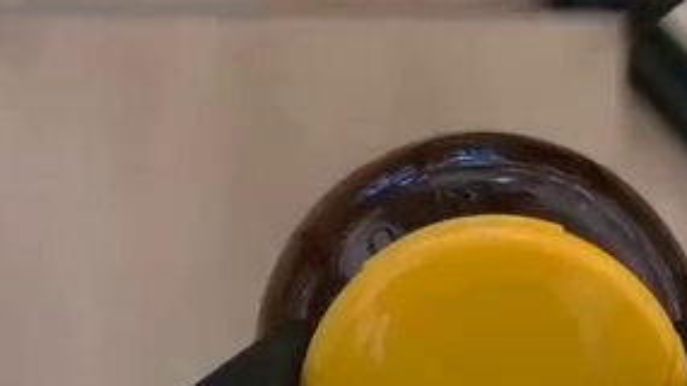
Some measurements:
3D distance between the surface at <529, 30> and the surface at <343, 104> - 2.5 inches
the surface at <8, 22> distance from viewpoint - 9.3 inches
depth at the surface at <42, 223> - 9.1 inches
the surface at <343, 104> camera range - 9.3 inches
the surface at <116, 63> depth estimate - 9.3 inches
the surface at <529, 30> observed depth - 9.6 inches
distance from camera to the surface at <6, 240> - 9.1 inches
